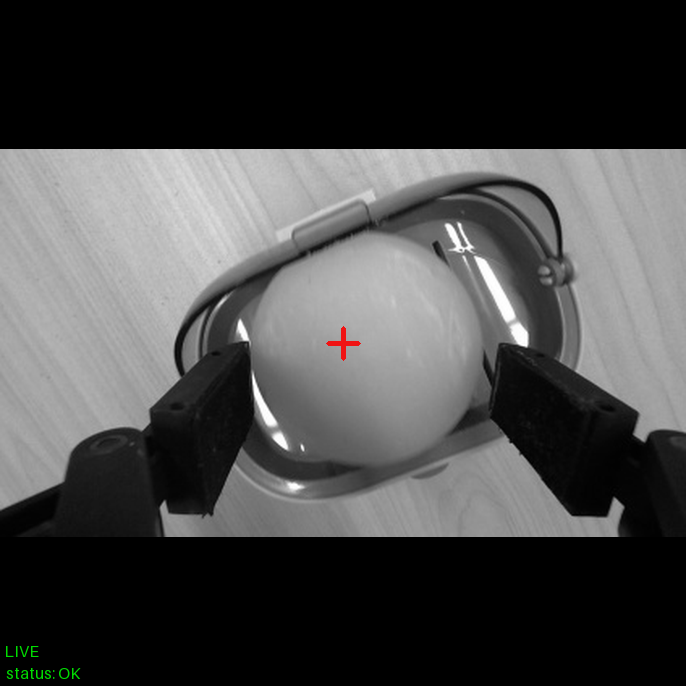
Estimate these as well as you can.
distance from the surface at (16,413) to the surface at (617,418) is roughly 23.7 cm
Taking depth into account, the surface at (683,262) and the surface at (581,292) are 4.5 cm apart.
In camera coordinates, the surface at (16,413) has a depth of 17.1 cm.
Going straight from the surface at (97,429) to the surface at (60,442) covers 2.1 cm.
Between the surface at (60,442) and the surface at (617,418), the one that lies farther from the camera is the surface at (60,442).
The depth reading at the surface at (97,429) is 17.3 cm.
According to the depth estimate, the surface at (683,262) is 15.5 cm from the camera.
